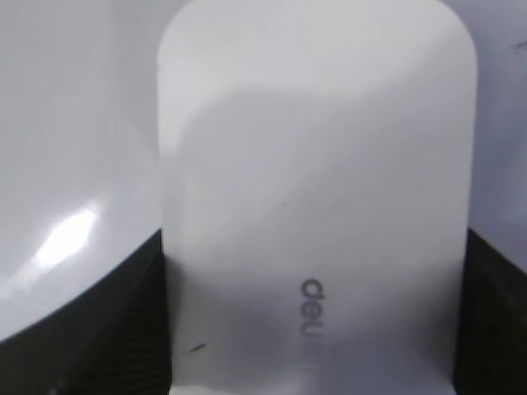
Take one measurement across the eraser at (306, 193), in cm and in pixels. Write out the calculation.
Real size ≈ 5.7 cm
Edges: (163, 193), (468, 193)
Apparent size = 468 − 163 = 305 px
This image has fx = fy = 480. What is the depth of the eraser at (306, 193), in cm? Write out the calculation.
Distance from the camera = focal length × real size ÷ apparent size = 480 × 5.7 ÷ 305 = 9.0 cm
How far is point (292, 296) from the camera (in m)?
0.093
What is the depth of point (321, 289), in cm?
9.3
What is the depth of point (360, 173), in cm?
8.8
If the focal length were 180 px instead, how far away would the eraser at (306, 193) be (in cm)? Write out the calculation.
Distance from the camera = focal length × real size ÷ apparent size = 180 × 5.7 ÷ 305 = 3.4 cm
